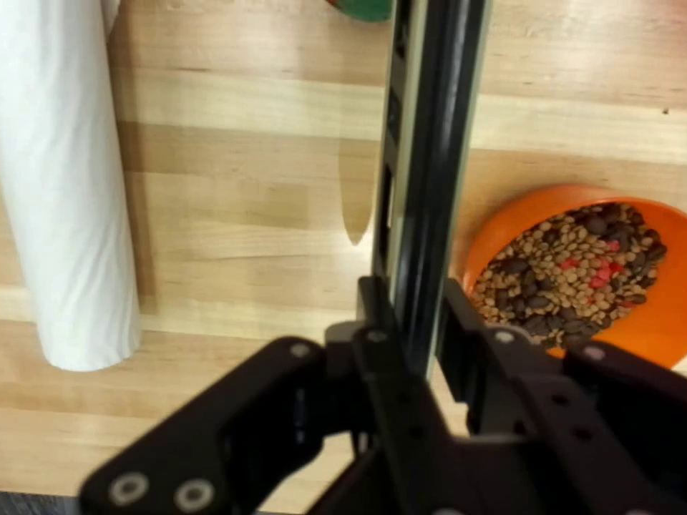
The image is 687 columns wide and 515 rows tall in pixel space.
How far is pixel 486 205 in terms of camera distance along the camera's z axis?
277mm

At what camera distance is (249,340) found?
323 millimetres

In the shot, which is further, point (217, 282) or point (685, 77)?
point (217, 282)

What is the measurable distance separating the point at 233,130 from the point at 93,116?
0.218 feet

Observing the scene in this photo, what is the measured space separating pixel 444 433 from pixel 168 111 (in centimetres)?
21.7

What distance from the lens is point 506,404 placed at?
10.9 centimetres

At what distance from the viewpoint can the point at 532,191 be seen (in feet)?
0.896

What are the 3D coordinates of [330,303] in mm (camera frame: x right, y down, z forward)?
(-8, 27, 309)

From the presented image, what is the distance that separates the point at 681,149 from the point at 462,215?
107mm

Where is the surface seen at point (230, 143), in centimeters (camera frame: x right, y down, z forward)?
(-5.6, -5.7, 26.0)

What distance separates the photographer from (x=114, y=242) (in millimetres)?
242

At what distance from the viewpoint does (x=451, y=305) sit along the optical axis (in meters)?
0.151

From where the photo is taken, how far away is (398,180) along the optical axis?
0.136m

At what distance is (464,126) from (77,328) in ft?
0.685

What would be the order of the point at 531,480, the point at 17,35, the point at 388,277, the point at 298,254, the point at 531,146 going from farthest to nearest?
the point at 298,254, the point at 531,146, the point at 17,35, the point at 388,277, the point at 531,480

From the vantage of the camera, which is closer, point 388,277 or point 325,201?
point 388,277

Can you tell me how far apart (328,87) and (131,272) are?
0.134 metres

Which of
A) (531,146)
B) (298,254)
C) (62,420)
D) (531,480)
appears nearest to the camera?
(531,480)

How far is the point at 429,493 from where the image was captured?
0.236ft

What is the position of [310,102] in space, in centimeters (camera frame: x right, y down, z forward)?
(-1.6, -7.4, 25.0)

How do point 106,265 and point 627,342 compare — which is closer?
point 106,265

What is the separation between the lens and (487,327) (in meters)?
0.135

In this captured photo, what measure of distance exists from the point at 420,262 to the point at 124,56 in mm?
183
